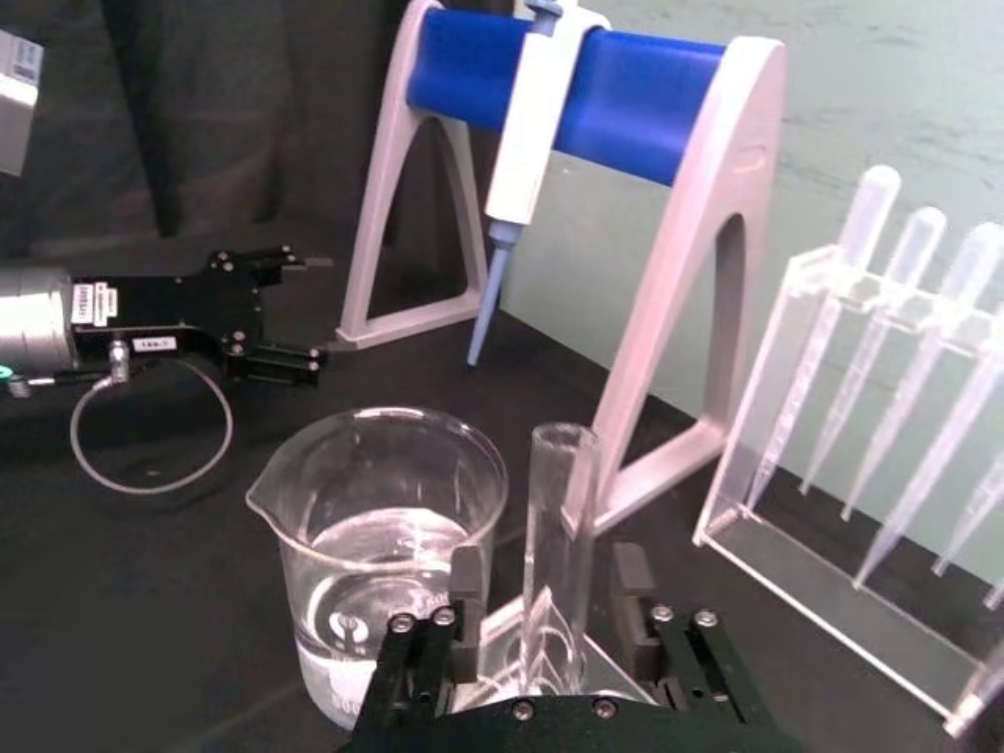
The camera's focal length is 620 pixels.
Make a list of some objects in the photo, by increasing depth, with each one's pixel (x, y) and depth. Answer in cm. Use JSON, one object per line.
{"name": "plastic transfer pipette", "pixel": [960, 289], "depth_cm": 25.5}
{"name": "plastic transfer pipette", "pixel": [981, 385], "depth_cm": 25.9}
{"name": "plastic transfer pipette", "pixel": [923, 231], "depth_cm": 25.9}
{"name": "plastic transfer pipette", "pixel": [879, 187], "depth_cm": 26.6}
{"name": "glass beaker", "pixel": [367, 510], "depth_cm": 30.3}
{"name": "white and blue micropipette", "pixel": [551, 46], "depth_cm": 33.3}

